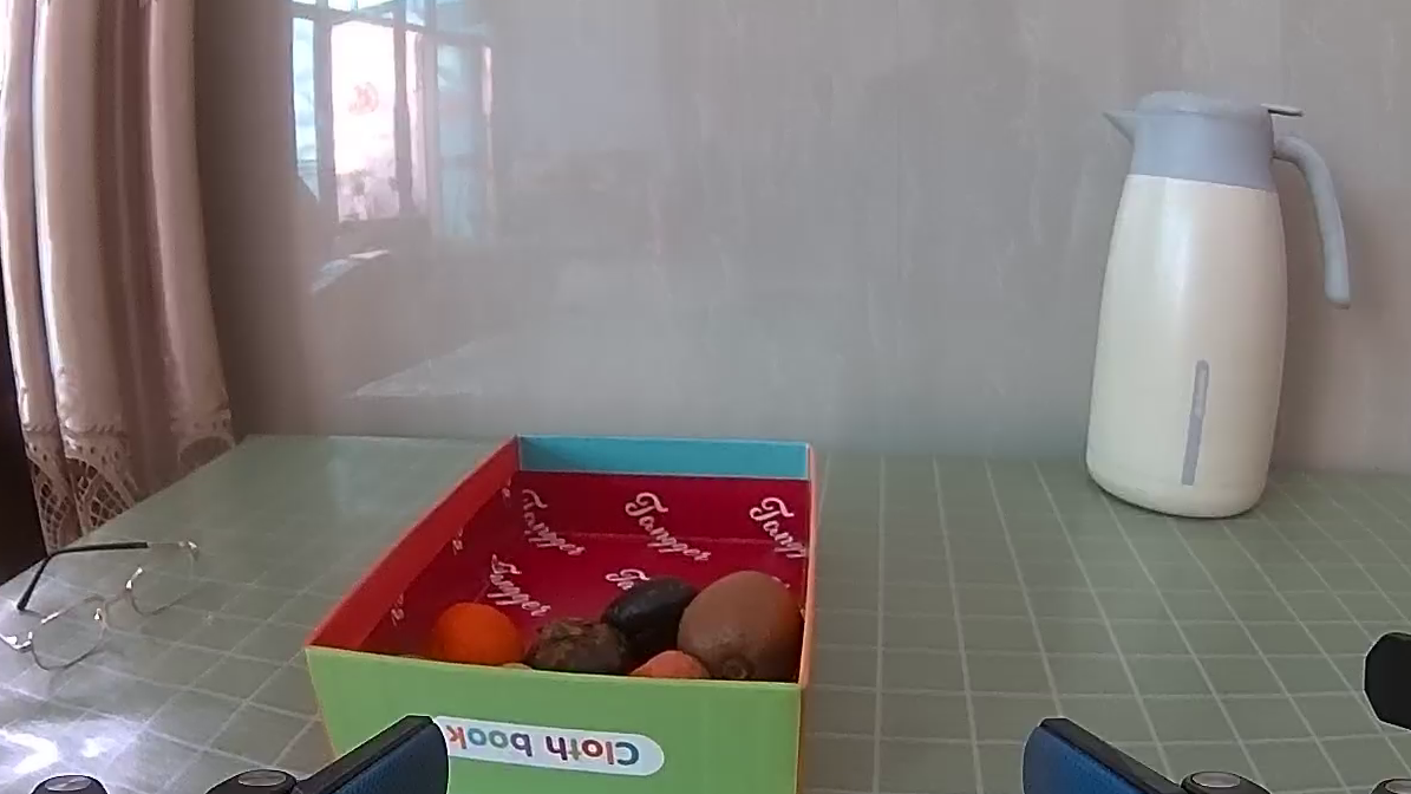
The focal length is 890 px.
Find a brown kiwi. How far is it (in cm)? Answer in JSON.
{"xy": [742, 626], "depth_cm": 32.2}
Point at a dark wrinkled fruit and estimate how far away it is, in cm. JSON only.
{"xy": [564, 643], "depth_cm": 33.2}
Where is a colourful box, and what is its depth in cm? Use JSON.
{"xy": [552, 525], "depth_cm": 49.5}
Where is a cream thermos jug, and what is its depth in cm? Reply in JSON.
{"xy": [1188, 359], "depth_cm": 47.7}
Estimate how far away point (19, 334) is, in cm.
57.2
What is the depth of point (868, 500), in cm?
55.1
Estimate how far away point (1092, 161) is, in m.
0.56
